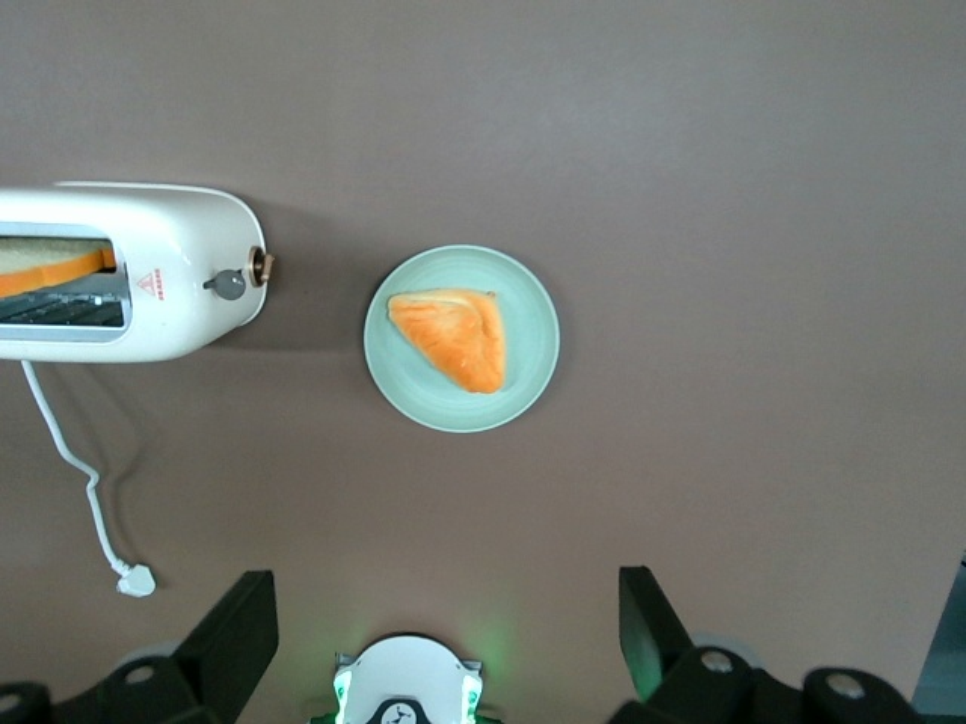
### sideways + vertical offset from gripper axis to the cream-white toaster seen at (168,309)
left by 234 millimetres, up by 57 millimetres

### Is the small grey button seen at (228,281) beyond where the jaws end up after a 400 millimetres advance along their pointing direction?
no

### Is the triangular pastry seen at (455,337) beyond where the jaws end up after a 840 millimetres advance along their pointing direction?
no

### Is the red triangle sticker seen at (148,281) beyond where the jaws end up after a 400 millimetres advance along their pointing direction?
no

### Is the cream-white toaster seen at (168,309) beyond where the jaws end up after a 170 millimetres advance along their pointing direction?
yes

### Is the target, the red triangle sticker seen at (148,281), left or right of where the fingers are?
left

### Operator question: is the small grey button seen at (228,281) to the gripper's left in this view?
yes

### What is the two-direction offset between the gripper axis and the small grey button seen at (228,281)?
left by 195 millimetres, up by 79 millimetres

